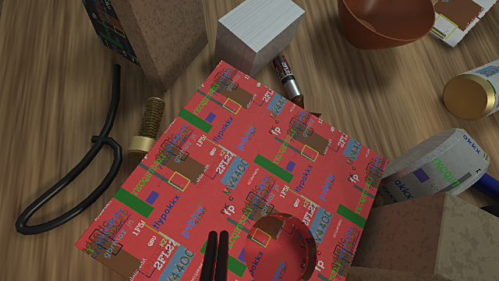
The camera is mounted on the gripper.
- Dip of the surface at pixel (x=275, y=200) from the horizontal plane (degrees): 0
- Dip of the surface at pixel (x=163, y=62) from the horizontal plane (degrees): 79
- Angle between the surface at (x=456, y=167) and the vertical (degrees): 70
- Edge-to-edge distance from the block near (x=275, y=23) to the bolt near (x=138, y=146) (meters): 0.08
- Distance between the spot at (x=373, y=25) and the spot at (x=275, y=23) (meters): 0.16
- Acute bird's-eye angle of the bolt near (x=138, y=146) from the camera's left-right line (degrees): 84
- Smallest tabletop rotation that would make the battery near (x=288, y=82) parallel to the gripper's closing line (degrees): 71
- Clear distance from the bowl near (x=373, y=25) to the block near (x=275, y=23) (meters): 0.04
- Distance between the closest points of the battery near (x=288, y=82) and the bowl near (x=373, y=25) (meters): 0.07
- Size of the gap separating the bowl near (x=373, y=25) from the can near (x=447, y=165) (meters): 0.10
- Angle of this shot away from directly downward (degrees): 24
